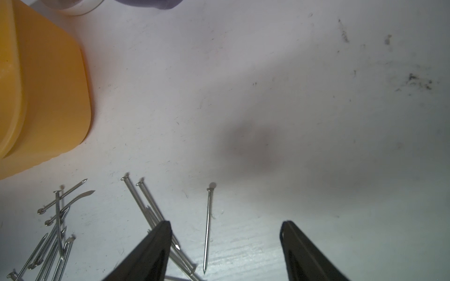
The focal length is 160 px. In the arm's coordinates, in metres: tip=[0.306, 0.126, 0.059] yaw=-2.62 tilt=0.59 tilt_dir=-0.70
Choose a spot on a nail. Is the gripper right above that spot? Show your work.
Nail: at (41, 211)
Going straight down, the gripper lands at: (239, 201)
Error right in the picture ≈ -0.243 m
Error up in the picture ≈ -0.026 m
Picture right, in the arm's axes = (cos(yaw), sin(yaw)) = (cos(-2.62), sin(-2.62)) = (-0.867, -0.498)
Picture up, in the arm's axes = (-sin(yaw), cos(yaw)) = (0.498, -0.867)
Move = error right * picture right + error up * picture up = -0.243 * (-0.867, -0.498) + (-0.026) * (0.498, -0.867) = (0.198, 0.144) m
Goal = tip + move = (0.306, 0.126) + (0.198, 0.144) = (0.504, 0.270) m
Length of the move = sqrt(0.198^2 + 0.144^2) = 0.245 m
Lined up (within 0.02 m)? 0.245 >= 0.02, so no
